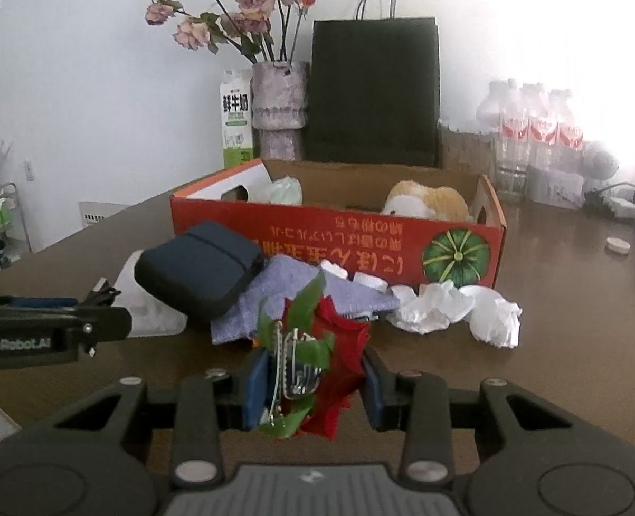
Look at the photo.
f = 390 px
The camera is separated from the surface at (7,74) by 48.7 in.
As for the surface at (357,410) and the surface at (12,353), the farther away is the surface at (357,410).
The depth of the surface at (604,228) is 20.8 in.
